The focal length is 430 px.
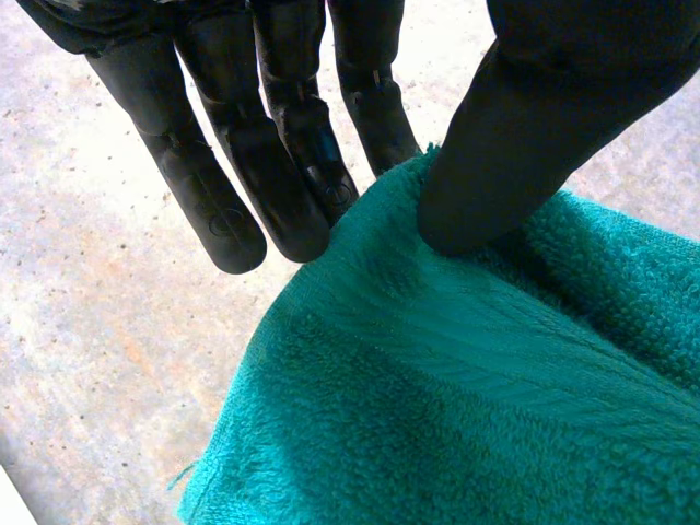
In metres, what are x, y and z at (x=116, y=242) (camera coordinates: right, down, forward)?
(-0.372, -0.038, 0.678)

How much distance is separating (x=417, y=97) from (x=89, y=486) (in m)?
0.80

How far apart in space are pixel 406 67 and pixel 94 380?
74.0 cm

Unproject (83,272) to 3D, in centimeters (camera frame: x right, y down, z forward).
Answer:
(-41.6, 1.0, 66.2)

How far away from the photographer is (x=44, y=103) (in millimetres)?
731

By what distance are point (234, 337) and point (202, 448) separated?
6.39 inches

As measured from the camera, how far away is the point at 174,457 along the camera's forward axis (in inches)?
23.85

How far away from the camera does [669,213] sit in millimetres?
748

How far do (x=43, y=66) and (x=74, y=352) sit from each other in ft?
1.68

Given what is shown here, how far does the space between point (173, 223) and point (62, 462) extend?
14.77 inches

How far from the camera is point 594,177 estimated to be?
0.76m

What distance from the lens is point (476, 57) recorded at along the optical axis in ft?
2.64

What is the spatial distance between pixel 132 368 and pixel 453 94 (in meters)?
0.71

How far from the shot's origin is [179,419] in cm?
61.8

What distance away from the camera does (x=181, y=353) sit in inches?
25.25

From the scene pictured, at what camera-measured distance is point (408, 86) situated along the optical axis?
78.4cm

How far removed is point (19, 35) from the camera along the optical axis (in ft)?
2.50

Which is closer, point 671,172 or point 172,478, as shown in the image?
point 172,478

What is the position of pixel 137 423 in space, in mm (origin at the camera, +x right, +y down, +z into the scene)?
(-308, 227, 614)
